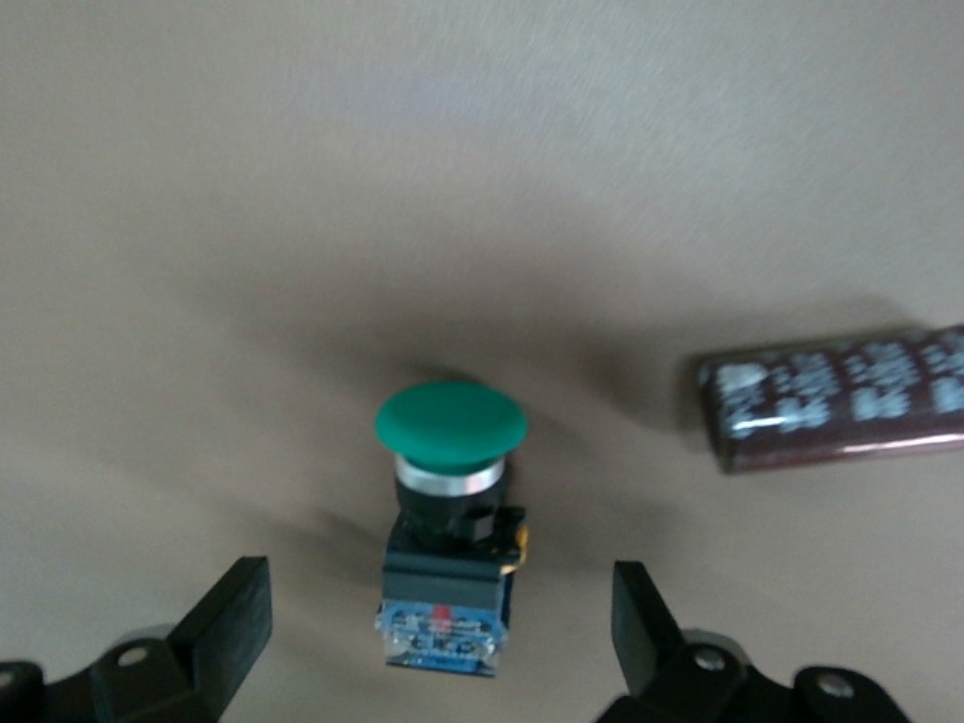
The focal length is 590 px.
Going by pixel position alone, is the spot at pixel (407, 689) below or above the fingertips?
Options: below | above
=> below
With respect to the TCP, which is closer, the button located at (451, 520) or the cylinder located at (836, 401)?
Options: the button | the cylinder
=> the button
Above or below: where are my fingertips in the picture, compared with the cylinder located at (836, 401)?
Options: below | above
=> below
